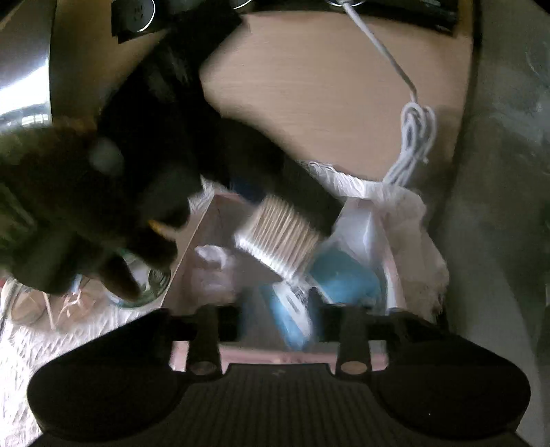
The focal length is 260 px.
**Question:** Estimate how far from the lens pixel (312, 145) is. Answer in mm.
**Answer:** I'd estimate 334 mm.

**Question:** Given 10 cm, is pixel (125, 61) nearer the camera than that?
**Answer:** no

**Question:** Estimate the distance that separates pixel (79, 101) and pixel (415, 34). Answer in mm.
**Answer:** roughly 581 mm

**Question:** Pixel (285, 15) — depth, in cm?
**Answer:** Its depth is about 23 cm.

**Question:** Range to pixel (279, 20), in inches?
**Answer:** Somewhere near 9 in.

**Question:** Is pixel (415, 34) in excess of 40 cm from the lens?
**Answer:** no

